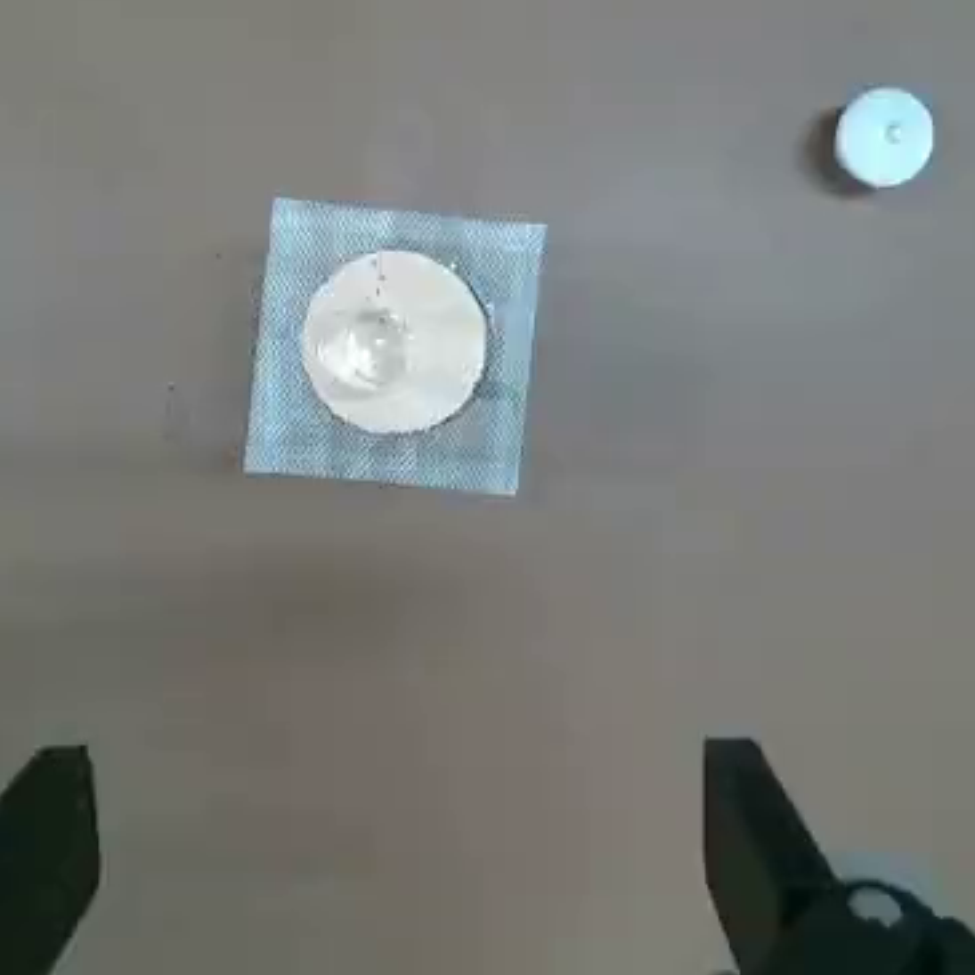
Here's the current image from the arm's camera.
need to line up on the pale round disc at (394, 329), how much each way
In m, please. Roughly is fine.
left: 0.02, up: 0.04
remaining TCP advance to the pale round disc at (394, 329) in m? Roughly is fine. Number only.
0.32
